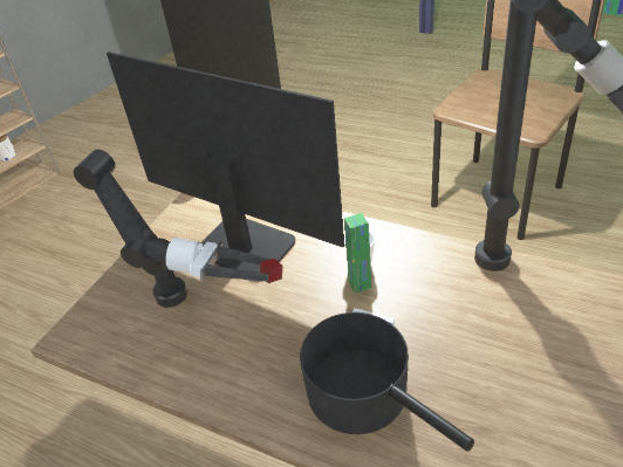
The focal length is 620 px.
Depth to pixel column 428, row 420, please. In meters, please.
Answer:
1.03
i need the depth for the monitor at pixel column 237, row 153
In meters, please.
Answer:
1.35
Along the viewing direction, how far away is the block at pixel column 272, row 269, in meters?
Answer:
1.24
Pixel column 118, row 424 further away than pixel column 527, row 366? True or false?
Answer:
true
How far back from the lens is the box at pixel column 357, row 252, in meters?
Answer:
1.34
